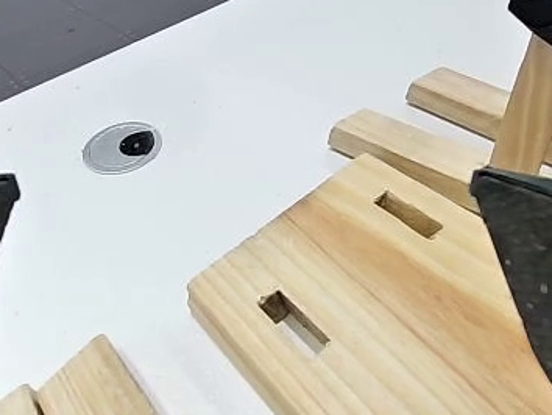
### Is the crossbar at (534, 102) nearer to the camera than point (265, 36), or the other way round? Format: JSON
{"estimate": "crossbar at (534, 102)"}

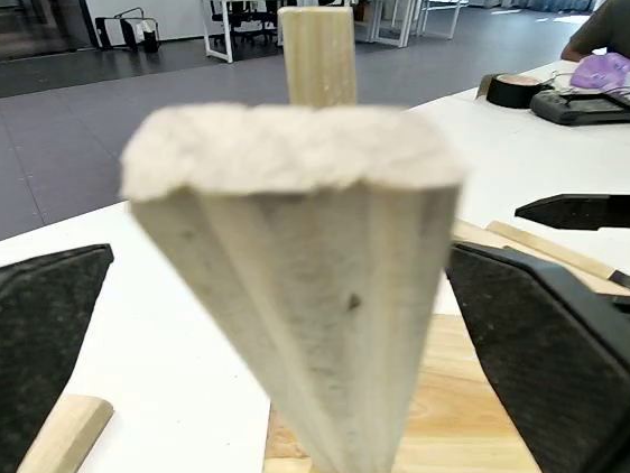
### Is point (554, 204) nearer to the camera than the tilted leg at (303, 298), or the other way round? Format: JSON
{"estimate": "tilted leg at (303, 298)"}

